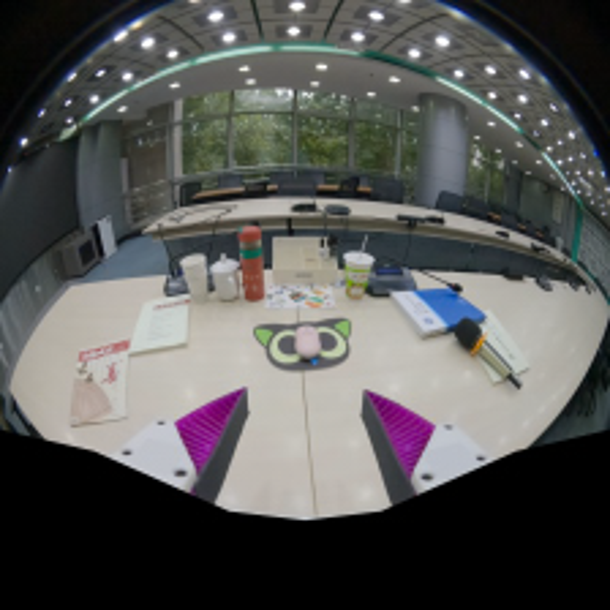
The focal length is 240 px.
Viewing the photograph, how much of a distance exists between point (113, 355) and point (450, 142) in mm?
4752

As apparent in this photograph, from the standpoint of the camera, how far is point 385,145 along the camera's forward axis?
449.6 centimetres

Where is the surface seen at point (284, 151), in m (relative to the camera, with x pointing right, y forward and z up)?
(-0.449, 4.360, 3.299)

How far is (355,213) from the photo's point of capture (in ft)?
5.847

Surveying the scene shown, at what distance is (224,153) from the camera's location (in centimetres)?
413.6

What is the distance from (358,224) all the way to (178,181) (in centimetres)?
453.4

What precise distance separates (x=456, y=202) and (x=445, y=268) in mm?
1075

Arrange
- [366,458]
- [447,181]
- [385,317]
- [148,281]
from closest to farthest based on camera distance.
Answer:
[366,458], [385,317], [148,281], [447,181]

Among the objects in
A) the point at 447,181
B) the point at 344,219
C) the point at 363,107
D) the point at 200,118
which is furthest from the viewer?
the point at 363,107

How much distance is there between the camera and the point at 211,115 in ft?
11.586

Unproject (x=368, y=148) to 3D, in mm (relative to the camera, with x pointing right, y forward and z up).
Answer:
(1474, 4520, 3615)

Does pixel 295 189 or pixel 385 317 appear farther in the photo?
pixel 295 189

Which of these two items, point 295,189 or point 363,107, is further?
point 363,107

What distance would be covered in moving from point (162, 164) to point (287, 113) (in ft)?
9.678

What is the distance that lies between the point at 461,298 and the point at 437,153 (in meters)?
3.827

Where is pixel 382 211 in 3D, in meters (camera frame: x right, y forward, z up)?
(0.694, 1.953, 0.838)

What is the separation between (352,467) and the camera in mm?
319

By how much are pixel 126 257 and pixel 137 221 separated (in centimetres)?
230.6

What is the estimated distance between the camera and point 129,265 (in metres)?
2.611

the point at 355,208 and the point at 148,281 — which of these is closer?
the point at 148,281

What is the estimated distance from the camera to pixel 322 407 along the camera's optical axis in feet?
1.394

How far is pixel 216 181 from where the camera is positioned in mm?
4415

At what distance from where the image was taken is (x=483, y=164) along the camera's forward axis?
4698mm
